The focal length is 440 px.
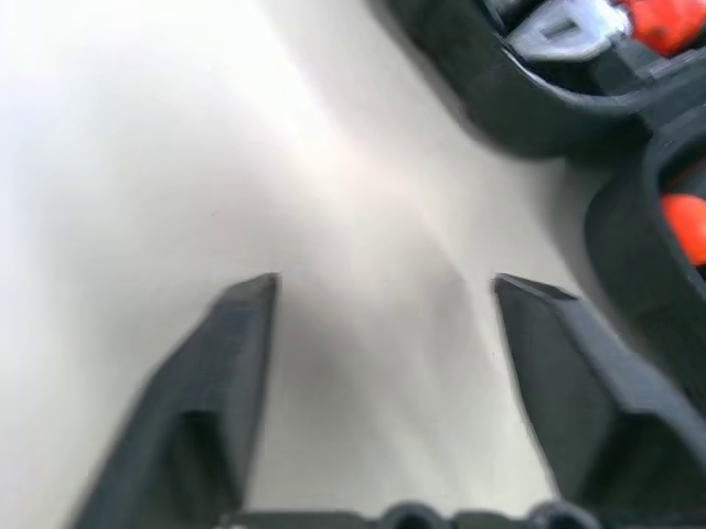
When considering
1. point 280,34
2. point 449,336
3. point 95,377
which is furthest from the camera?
point 280,34

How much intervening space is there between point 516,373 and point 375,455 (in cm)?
3.6

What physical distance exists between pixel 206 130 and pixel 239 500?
9.2 cm

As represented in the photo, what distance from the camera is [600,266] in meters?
0.126

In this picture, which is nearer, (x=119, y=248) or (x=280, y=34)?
(x=119, y=248)

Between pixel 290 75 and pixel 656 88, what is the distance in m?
0.108

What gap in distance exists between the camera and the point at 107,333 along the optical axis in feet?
0.311

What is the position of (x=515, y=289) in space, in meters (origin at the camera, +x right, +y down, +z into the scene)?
(0.035, 0.005, 0.095)

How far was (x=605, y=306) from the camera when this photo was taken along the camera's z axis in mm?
127

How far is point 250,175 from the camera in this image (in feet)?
0.381

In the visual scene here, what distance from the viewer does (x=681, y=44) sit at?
141mm

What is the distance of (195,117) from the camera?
119 mm

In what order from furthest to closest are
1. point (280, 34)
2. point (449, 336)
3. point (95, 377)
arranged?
point (280, 34) > point (449, 336) > point (95, 377)

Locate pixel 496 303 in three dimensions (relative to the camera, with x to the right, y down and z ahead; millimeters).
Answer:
(36, 9, 109)

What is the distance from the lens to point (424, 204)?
0.125m

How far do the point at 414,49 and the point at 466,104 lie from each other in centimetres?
2.8

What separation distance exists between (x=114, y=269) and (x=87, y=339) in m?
0.017

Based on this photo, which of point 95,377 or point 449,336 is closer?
point 95,377

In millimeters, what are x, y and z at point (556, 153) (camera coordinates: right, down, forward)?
(66, -37, 141)

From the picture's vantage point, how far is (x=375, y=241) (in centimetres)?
11.7

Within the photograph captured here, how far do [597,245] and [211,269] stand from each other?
0.108 metres

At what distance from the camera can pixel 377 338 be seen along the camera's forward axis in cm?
10.7

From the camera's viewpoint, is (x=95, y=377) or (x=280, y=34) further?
(x=280, y=34)
